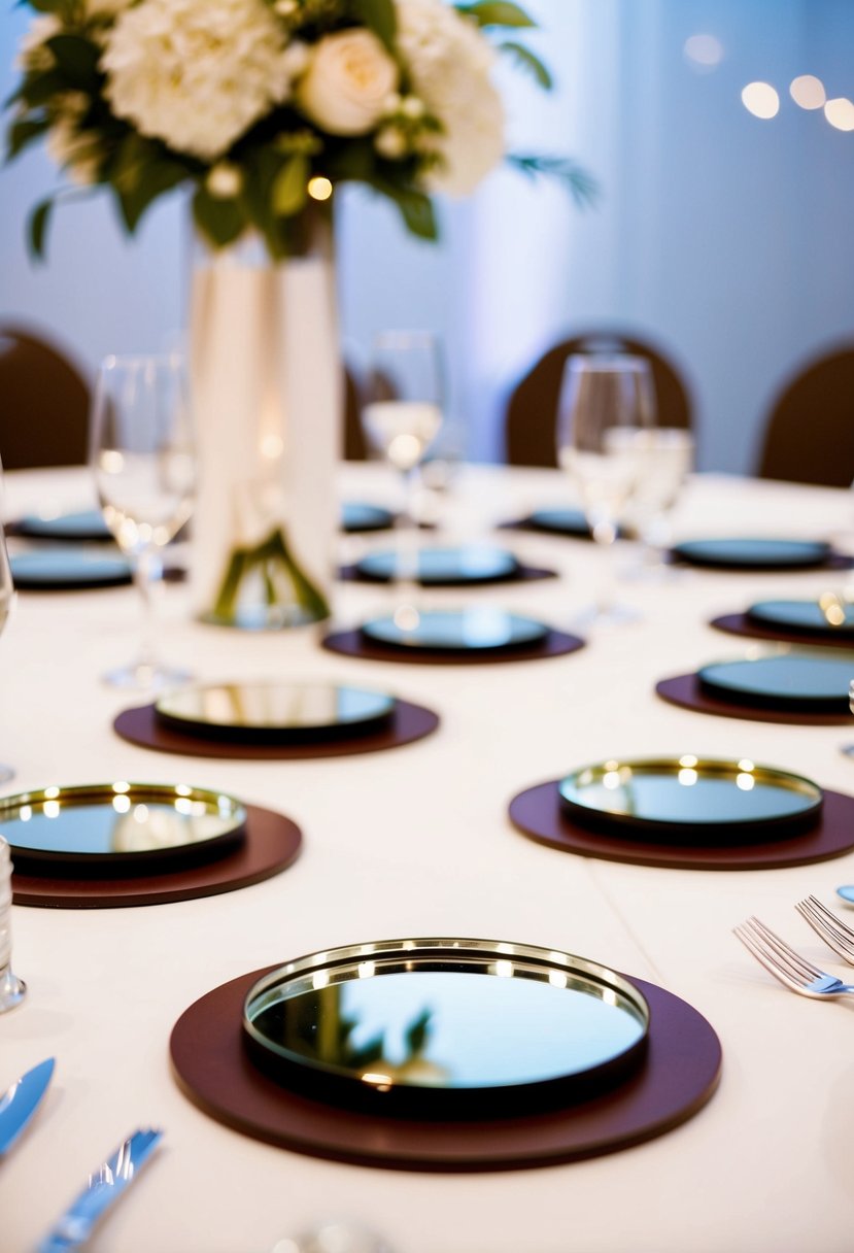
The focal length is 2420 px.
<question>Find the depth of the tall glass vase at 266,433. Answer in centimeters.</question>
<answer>213.8</answer>
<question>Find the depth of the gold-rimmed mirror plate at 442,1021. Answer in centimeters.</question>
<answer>131.1</answer>
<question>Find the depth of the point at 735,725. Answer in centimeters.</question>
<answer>183.5</answer>
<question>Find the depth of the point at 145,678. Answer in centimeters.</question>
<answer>194.8</answer>
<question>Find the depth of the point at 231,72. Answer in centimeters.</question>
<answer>198.3</answer>
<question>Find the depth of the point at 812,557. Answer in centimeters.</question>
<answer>245.7</answer>
